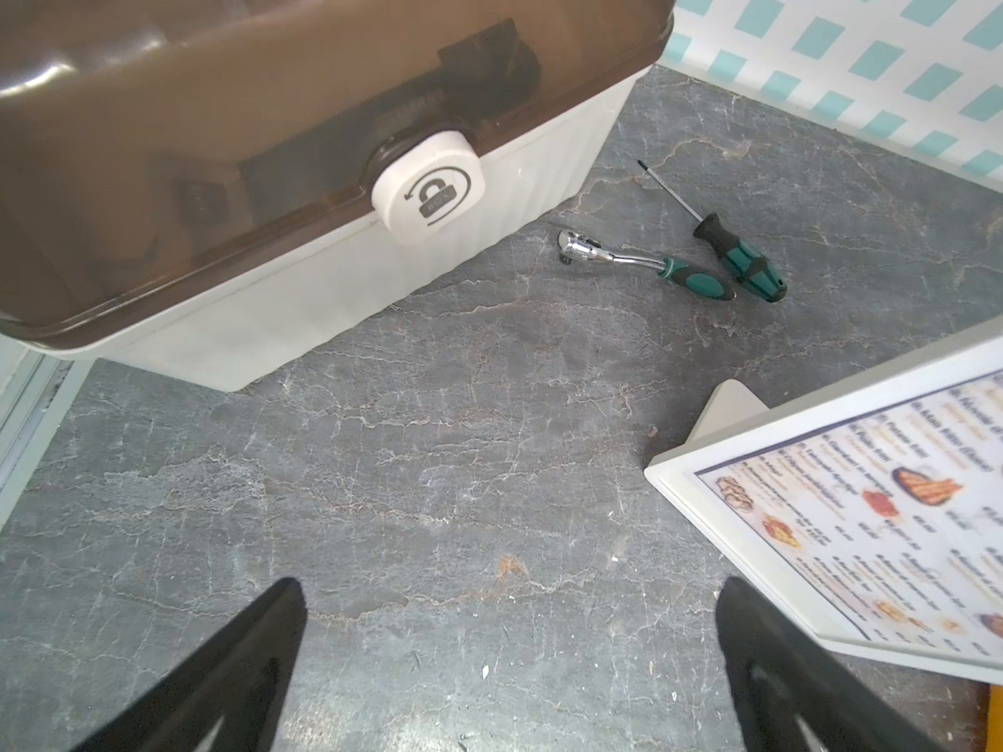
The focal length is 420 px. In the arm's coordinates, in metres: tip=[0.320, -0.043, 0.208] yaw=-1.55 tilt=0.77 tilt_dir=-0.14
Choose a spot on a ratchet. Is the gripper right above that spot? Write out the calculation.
Ratchet: pixel (636, 261)
Going straight down, the gripper lands at: (460, 533)
Offset right in the picture ≈ 0.133 m
Offset up in the picture ≈ 0.190 m
Picture right, in the arm's axes = (cos(yaw), sin(yaw)) = (cos(-1.55), sin(-1.55)) = (0.021, -1.000)
Picture up, in the arm's axes = (-sin(yaw), cos(yaw)) = (1.000, 0.021)
Move = offset right × picture right + offset up × picture up = 0.133 × (0.021, -1.000) + 0.190 × (1.000, 0.021) = (0.193, -0.129) m
Goal = tip + move = (0.320, -0.043) + (0.193, -0.129) = (0.513, -0.172) m
Distance to move = √(0.193² + (-0.129)²) = 0.232 m
Lined up (within 0.02 m)? 0.232 ≥ 0.02, so no
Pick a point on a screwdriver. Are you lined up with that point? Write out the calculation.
Screwdriver: pixel (736, 250)
Going straight down, the gripper lands at: (460, 533)
Offset right in the picture ≈ 0.219 m
Offset up in the picture ≈ 0.203 m
Picture right, in the arm's axes = (cos(yaw), sin(yaw)) = (cos(-1.55), sin(-1.55)) = (0.021, -1.000)
Picture up, in the arm's axes = (-sin(yaw), cos(yaw)) = (1.000, 0.021)
Move = offset right × picture right + offset up × picture up = 0.219 × (0.021, -1.000) + 0.203 × (1.000, 0.021) = (0.208, -0.215) m
Goal = tip + move = (0.320, -0.043) + (0.208, -0.215) = (0.528, -0.258) m
Distance to move = √(0.208² + (-0.215)²) = 0.299 m
Lined up (within 0.02 m)? 0.299 ≥ 0.02, so no
